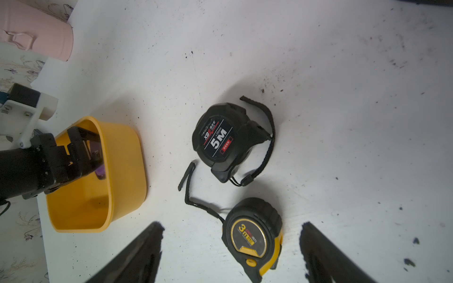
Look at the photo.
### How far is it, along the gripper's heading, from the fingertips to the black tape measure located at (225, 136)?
around 3.3 in

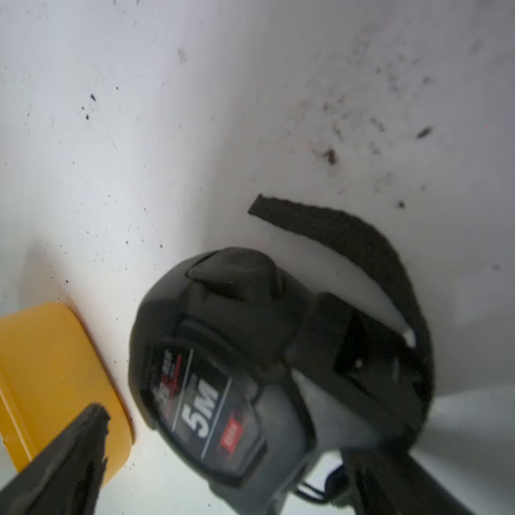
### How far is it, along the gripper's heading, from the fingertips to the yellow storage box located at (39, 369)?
around 3.2 in

